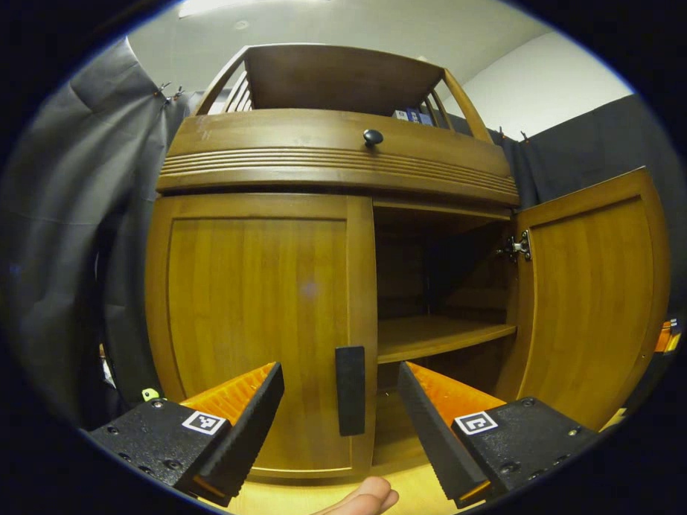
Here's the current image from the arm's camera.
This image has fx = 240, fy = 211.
Operator: How far does the camera sit from the inner shelf near 440,335? [centimeters]
Robot: About 34.4 cm.
Operator: Looking at this photo, would you say the brown wooden shoe cabinet near 329,153 is nearer to the camera than the black handle near 350,390?
Robot: no
Operator: From the camera, how far is pixel 464,170? [centimeters]
Robot: The camera is 28.9 cm from pixel 464,170.
